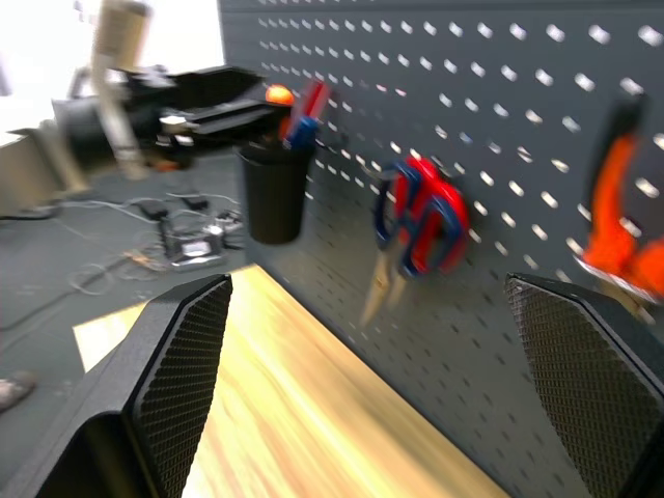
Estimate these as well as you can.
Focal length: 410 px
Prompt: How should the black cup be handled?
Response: Keep it upright so the things inside don't fall out.

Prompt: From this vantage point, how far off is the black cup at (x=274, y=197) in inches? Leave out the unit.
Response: 14.9

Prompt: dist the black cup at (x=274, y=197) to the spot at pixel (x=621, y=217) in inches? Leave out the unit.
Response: 10.4

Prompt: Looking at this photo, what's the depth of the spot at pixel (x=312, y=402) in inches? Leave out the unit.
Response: 17.4

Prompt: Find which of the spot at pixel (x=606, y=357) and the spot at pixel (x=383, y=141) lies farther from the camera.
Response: spot at pixel (x=383, y=141)

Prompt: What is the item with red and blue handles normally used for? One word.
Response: Cutting

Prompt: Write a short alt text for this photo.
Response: A gripper's view of a workbench beside a grey pegboard hung with tools, with another robot arm in the background.

